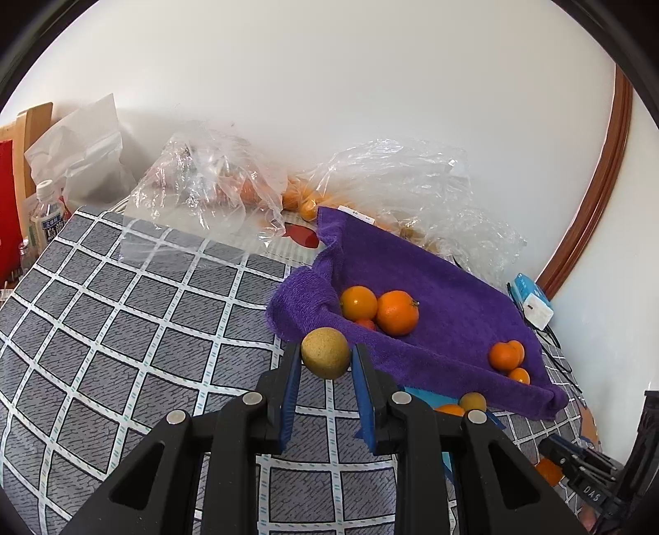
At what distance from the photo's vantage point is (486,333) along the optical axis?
0.982 ft

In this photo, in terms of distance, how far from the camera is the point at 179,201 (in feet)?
0.735

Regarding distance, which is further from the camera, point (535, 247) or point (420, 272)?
point (535, 247)

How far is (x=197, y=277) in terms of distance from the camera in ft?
0.638

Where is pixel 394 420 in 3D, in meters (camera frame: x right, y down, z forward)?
(0.022, 0.043, 0.071)

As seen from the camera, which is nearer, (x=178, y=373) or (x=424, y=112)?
(x=178, y=373)

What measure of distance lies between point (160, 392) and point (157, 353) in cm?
2.8

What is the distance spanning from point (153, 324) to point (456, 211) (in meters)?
0.475

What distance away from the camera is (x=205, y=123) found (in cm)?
34.7

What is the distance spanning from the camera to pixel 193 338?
6.15 inches

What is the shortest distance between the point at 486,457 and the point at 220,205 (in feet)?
0.928

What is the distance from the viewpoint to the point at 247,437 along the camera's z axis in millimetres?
61

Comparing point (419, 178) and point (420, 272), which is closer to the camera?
point (420, 272)

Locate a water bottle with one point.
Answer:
(45, 218)

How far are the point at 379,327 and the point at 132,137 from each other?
567mm

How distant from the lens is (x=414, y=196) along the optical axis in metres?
0.397

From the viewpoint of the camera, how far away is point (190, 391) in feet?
0.419

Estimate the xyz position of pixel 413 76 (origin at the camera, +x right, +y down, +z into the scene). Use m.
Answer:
(0.151, -0.359, 0.304)

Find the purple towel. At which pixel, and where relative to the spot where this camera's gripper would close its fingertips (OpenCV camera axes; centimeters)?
(433, 288), offset (15.2, -3.0, 20.3)

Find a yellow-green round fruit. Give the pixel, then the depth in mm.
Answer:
(325, 353), 111 mm
